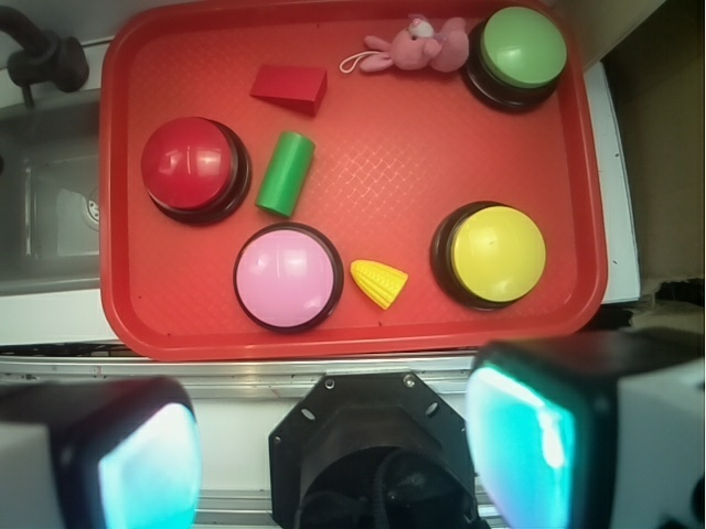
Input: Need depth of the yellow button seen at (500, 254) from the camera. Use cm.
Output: 27.8cm, roughly.
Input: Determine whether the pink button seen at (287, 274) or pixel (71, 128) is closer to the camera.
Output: The pink button seen at (287, 274) is closer to the camera.
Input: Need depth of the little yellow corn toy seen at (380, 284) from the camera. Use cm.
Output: Around 29.5cm.
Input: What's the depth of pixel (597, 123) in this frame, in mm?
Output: 336mm.
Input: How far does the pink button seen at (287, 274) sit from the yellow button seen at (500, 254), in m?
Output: Roughly 0.164m.
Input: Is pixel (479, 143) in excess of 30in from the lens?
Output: No.
